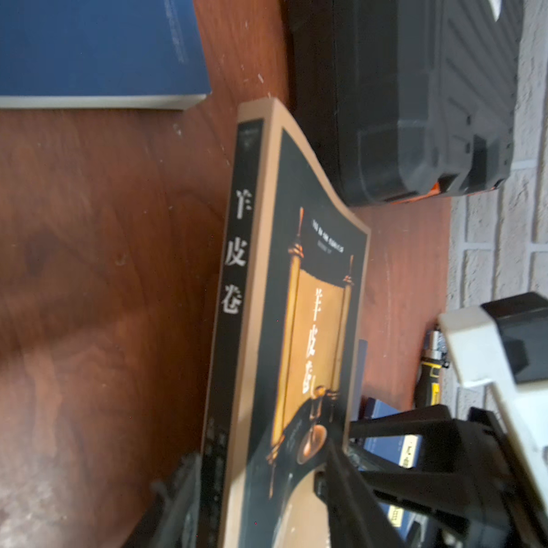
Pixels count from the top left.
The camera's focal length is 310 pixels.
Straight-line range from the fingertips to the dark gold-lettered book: 6.7 centimeters.
